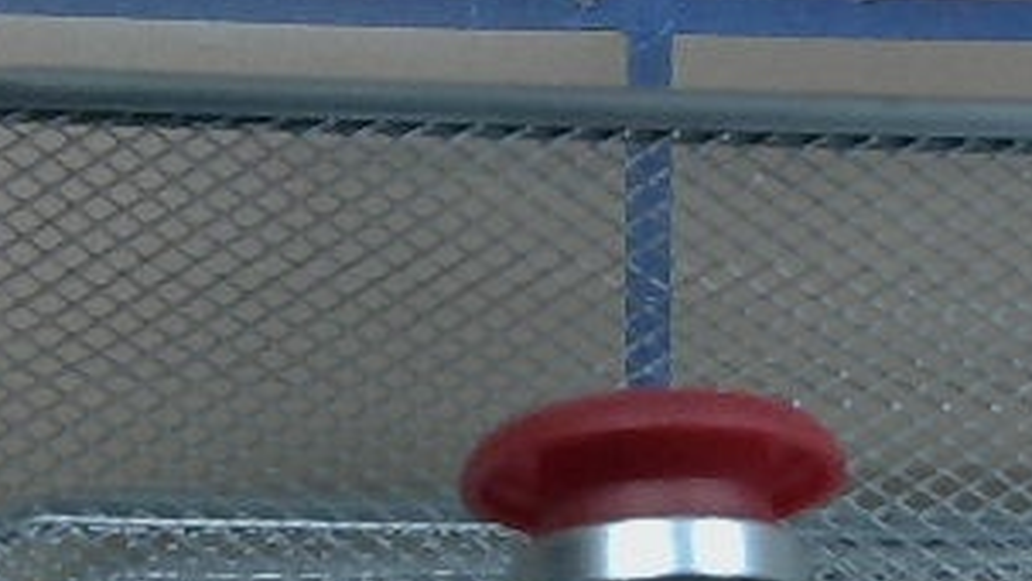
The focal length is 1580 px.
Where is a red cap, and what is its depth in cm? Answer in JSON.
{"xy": [616, 456], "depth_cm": 16.5}
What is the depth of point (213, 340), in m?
0.341
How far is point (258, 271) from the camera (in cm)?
34.2
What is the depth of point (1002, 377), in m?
0.349
